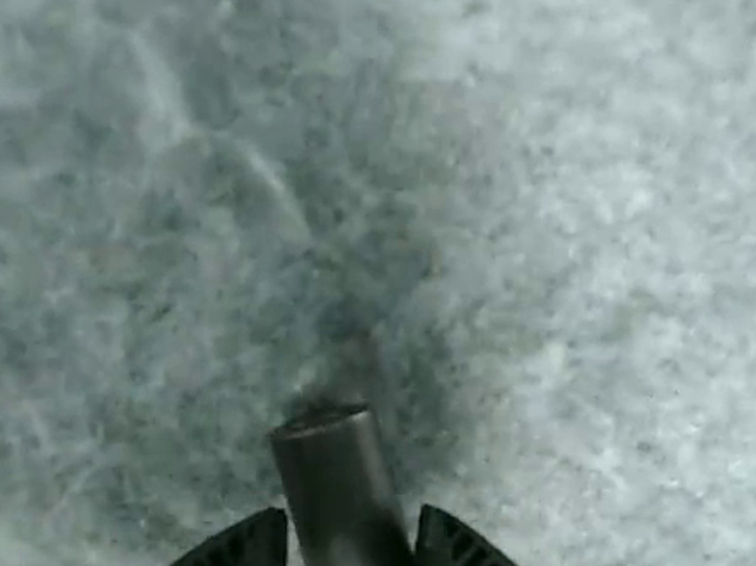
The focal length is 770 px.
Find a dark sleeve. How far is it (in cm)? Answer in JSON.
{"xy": [337, 508], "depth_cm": 11.1}
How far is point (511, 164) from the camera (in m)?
0.13
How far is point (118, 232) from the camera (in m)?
0.12
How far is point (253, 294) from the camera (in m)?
0.13
